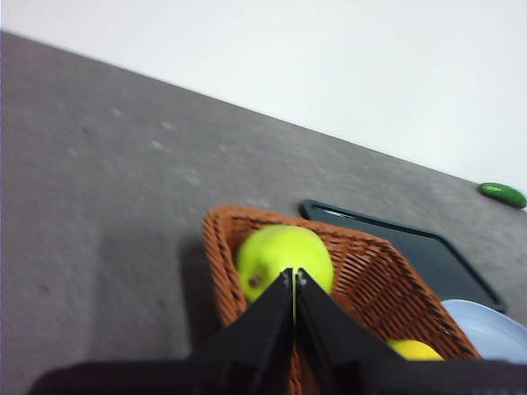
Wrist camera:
sideways offset the basket at (378, 271) vs gripper
[millimetres] Leave out the unit. Positive means right. +78
sideways offset the lemon at (413, 349) vs gripper
[millimetres] Leave out the unit. Count right as positive. +76
sideways offset the green apple at (281, 257) vs gripper
[millimetres] Leave out the unit. Positive means right. -9
Along the gripper's axis, how far is the basket at (378, 271) ahead of the jaws? [millimetres] Leave out the unit. 218
What's the approach distance from the fingertips to the lemon at (413, 349)? [millimetres] Leave out the unit. 99
How deep is the green apple at (281, 257) relative to the fingertips, in the gripper's pointing direction? [millimetres] Leave out the unit. 120
What vertical jog, in the gripper's own frame, puts the fingertips in line with the lemon at (413, 349)? [millimetres] Leave out the unit. Positive means down. +111
